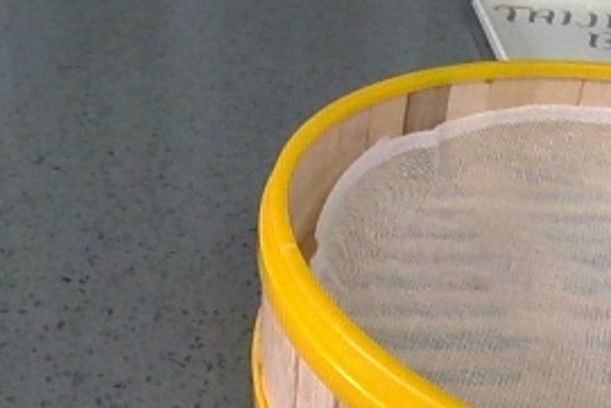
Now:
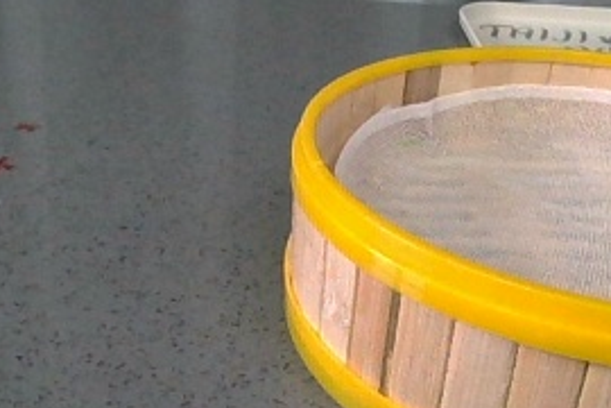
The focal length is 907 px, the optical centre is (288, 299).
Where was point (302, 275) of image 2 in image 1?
[271, 375]
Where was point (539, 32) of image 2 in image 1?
[561, 16]
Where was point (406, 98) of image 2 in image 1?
[407, 126]
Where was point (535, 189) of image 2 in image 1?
[560, 242]
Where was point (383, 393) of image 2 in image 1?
out of view
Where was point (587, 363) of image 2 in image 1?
out of view
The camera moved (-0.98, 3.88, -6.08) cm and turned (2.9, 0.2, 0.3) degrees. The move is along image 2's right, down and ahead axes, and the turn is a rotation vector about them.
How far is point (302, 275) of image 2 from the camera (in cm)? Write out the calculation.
In image 1: (271, 375)
Lens distortion: small
Corrected for the turn = (271, 375) rotated by (-2.9, -0.2, -0.3) degrees = (268, 422)
Parallax in y = 422 - 275 = 147 px
Pixels from centre = 422 - 299 = 123 px
Depth = (focal length * move down - pixels from centre * move ahead) / parallax = (907 * 3.88 - 123 * (-6.08)) / 147 = (3519.16 - (-747.84)) / 147 = 4267 / 147 = 29.0 cm
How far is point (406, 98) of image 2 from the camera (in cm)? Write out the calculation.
In image 1: (407, 126)
Lens distortion: small
Corrected for the turn = (407, 126) rotated by (-2.9, -0.2, -0.3) degrees = (402, 173)
Parallax in y = 173 - 98 = 75 px
Pixels from centre = 173 - 299 = -126 px
Depth = (focal length * move down - pixels from centre * move ahead) / parallax = (907 * 3.88 - (-126) * (-6.08)) / 75 = (3519.16 - 766.08) / 75 = 2753.08 / 75 = 36.7 cm
